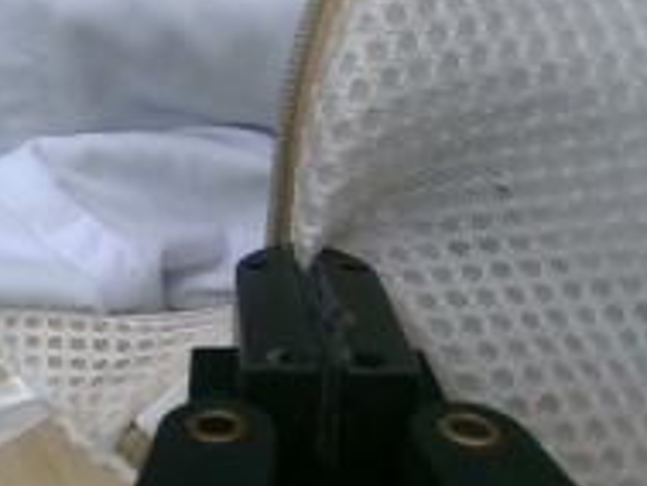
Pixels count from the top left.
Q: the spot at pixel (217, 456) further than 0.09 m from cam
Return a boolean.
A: false
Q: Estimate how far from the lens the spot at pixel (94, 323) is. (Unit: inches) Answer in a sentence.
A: In camera coordinates, the spot at pixel (94, 323) has a depth of 5.0 in.
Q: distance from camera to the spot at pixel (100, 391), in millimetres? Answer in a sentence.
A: The spot at pixel (100, 391) has a depth from the camera of 123 mm.
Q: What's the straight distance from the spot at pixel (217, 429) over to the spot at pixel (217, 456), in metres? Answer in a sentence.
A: From the spot at pixel (217, 429) to the spot at pixel (217, 456) it is 0.005 m.
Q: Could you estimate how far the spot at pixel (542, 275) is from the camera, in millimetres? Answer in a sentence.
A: The distance between the lens and the spot at pixel (542, 275) is 112 mm.
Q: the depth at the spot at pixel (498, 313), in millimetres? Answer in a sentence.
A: The estimated depth of the spot at pixel (498, 313) from the camera is 111 mm.
